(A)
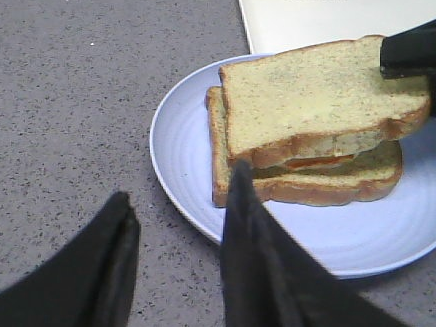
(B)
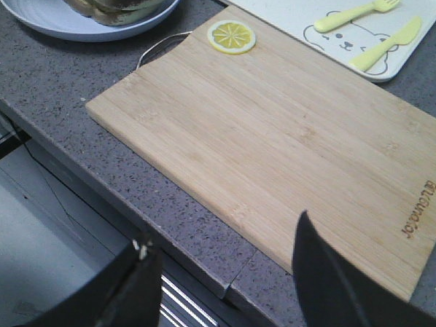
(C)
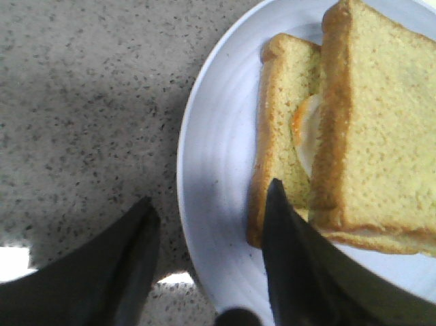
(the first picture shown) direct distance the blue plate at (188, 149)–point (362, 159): 0.129 m.
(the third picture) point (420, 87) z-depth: 0.169 m.
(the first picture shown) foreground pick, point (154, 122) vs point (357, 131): Point (357, 131).
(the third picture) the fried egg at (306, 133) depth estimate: 0.173 m.
